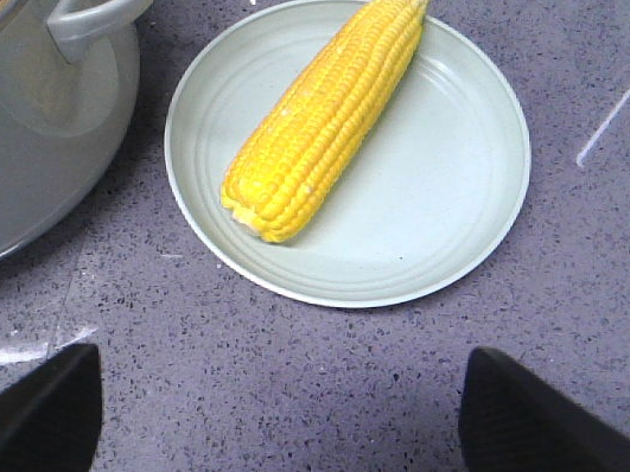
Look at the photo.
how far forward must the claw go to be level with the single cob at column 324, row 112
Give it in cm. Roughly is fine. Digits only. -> 20
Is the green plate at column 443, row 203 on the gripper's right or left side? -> right
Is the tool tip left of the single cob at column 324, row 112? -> Yes.
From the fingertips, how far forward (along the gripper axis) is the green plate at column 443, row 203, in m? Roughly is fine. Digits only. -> 0.21
